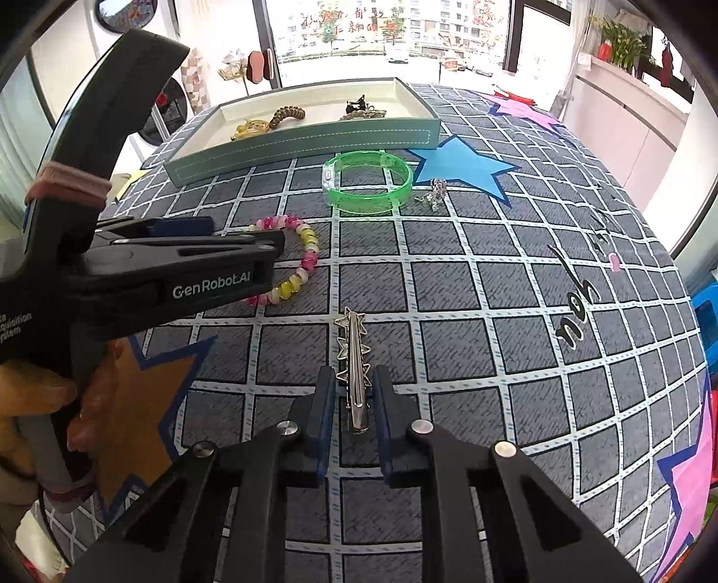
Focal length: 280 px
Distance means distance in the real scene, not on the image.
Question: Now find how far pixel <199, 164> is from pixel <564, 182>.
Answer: 39.0 cm

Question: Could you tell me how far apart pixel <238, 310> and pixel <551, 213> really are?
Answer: 25.9 cm

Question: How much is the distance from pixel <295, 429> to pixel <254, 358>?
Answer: 7.1 cm

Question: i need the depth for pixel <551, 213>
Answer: 18.6 cm

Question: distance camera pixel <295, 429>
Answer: 7.6 cm

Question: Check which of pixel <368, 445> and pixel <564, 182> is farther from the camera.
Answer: pixel <564, 182>

